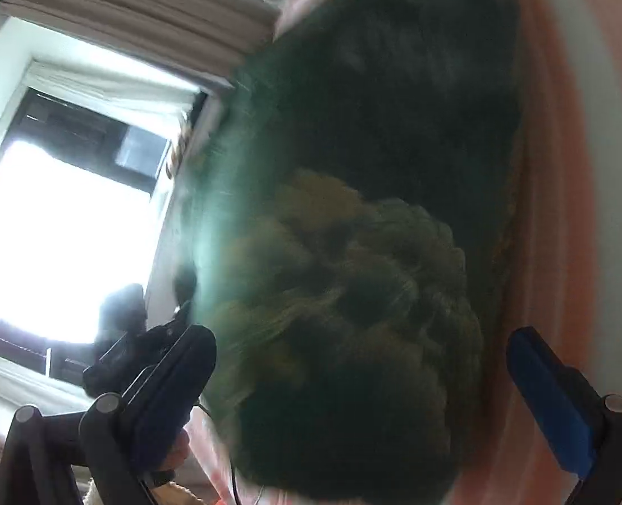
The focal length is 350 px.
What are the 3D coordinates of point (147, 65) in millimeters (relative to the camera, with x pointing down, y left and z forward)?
(-1252, 1191, 1950)

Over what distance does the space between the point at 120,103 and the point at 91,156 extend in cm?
55.1

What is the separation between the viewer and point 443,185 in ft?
0.432

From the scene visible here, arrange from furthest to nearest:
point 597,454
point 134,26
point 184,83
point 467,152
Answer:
point 184,83, point 134,26, point 467,152, point 597,454

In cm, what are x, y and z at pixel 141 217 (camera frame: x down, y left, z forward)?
(-26.5, 142.1, 262.0)

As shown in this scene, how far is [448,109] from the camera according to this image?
13.5 centimetres

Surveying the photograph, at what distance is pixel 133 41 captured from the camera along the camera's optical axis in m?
1.711

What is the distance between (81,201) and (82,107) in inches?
31.61

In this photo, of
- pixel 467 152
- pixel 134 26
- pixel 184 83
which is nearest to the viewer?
pixel 467 152

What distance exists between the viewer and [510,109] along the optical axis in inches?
5.15

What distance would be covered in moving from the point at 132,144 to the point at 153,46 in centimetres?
98.7

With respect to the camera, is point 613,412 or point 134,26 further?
point 134,26

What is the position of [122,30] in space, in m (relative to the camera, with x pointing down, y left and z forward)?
(-1.388, 1.297, 1.653)

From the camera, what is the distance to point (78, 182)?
235.4 centimetres

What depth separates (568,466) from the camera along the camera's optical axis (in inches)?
2.17

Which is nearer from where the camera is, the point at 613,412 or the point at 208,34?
the point at 613,412

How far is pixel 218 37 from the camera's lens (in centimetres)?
191.4

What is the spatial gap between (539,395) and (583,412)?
1.9cm

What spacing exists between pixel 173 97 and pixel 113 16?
826 millimetres

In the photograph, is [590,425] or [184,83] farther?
[184,83]

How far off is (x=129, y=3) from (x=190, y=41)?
21.99 inches

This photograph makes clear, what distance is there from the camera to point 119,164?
2.518 m

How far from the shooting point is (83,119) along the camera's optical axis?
7.583 ft
